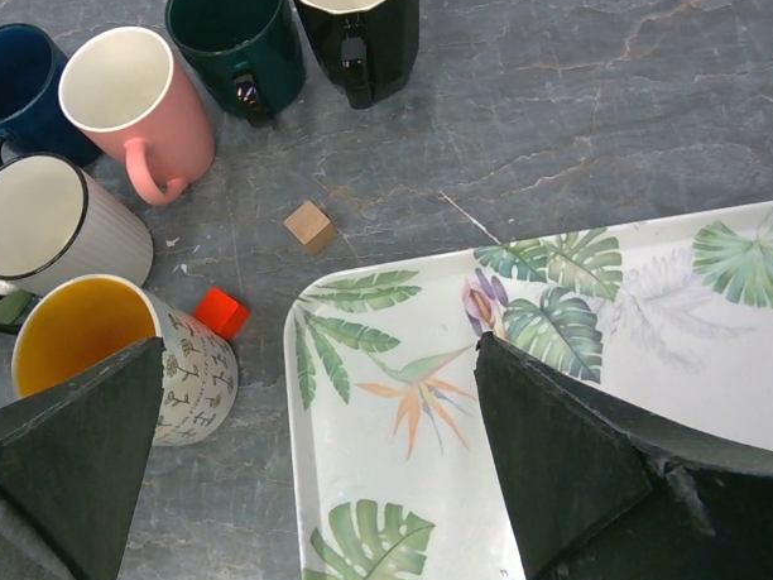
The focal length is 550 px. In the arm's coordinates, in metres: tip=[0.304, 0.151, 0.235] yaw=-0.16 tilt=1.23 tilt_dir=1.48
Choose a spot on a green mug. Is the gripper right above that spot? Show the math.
Green mug: at (231, 29)
Going straight down, the gripper lands at: (388, 422)
Error right in the image ≈ -0.106 m
Error up in the image ≈ 0.296 m
Image right, in the arm's axes = (cos(yaw), sin(yaw)) = (cos(-0.16), sin(-0.16)) = (0.987, -0.159)
Image up, in the arm's axes = (-sin(yaw), cos(yaw)) = (0.159, 0.987)
Move = error right × image right + error up × image up = -0.106 × (0.987, -0.159) + 0.296 × (0.159, 0.987) = (-0.058, 0.309) m
New position = tip + move = (0.304, 0.151) + (-0.058, 0.309) = (0.246, 0.460) m
Length of the move = √((-0.058)² + 0.309²) = 0.314 m
Lined up (within 0.02 m)? 0.314 ≥ 0.02, so no
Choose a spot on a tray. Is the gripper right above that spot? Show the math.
Tray: at (690, 310)
Going straight down, the gripper lands at: (388, 422)
Error right in the image ≈ 0.190 m
Error up in the image ≈ 0.064 m
Image right, in the arm's axes = (cos(yaw), sin(yaw)) = (cos(-0.16), sin(-0.16)) = (0.987, -0.159)
Image up, in the arm's axes = (-sin(yaw), cos(yaw)) = (0.159, 0.987)
Move = error right × image right + error up × image up = 0.190 × (0.987, -0.159) + 0.064 × (0.159, 0.987) = (0.198, 0.033) m
New position = tip + move = (0.304, 0.151) + (0.198, 0.033) = (0.502, 0.184) m
Length of the move = √(0.198² + 0.033²) = 0.201 m
Lined up (within 0.02 m)? 0.201 ≥ 0.02, so no
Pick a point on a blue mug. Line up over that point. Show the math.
Blue mug: at (13, 63)
Going straight down, the gripper lands at: (388, 422)
Error right in the image ≈ -0.283 m
Error up in the image ≈ 0.279 m
Image right, in the arm's axes = (cos(yaw), sin(yaw)) = (cos(-0.16), sin(-0.16)) = (0.987, -0.159)
Image up, in the arm's axes = (-sin(yaw), cos(yaw)) = (0.159, 0.987)
Move = error right × image right + error up × image up = -0.283 × (0.987, -0.159) + 0.279 × (0.159, 0.987) = (-0.235, 0.320) m
New position = tip + move = (0.304, 0.151) + (-0.235, 0.320) = (0.069, 0.471) m
Length of the move = √((-0.235)² + 0.320²) = 0.397 m
Lined up to begin with (within 0.02 m)? 0.397 ≥ 0.02, so no
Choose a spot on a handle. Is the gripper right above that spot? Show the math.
Handle: at (158, 196)
Going straight down, the gripper lands at: (388, 422)
Error right in the image ≈ -0.140 m
Error up in the image ≈ 0.142 m
Image right, in the arm's axes = (cos(yaw), sin(yaw)) = (cos(-0.16), sin(-0.16)) = (0.987, -0.159)
Image up, in the arm's axes = (-sin(yaw), cos(yaw)) = (0.159, 0.987)
Move = error right × image right + error up × image up = -0.140 × (0.987, -0.159) + 0.142 × (0.159, 0.987) = (-0.116, 0.162) m
New position = tip + move = (0.304, 0.151) + (-0.116, 0.162) = (0.188, 0.313) m
Length of the move = √((-0.116)² + 0.162²) = 0.199 m
Lined up (within 0.02 m)? 0.199 ≥ 0.02, so no
